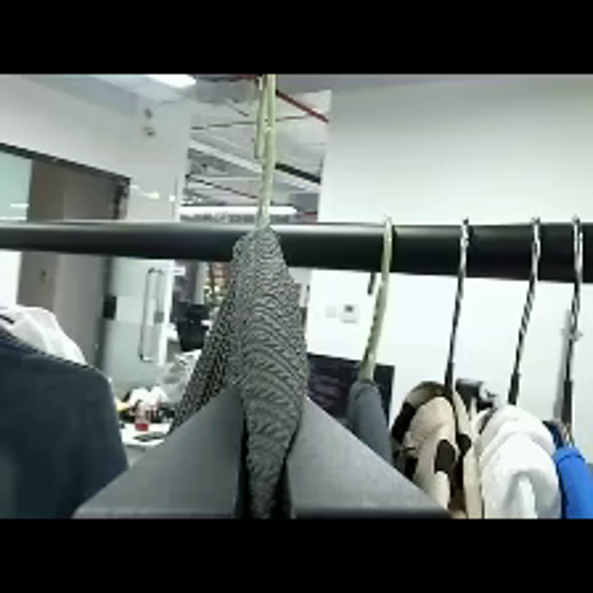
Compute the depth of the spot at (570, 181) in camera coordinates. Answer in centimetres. About 346.5 centimetres.
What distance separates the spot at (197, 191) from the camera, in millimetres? Around 7175 millimetres.
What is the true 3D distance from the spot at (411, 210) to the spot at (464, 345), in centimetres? approx 100.1 centimetres
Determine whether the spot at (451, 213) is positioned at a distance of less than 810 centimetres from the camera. Yes
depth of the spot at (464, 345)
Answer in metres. The spot at (464, 345) sits about 3.992 metres away.
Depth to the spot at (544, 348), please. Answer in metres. Maybe 3.560 metres.
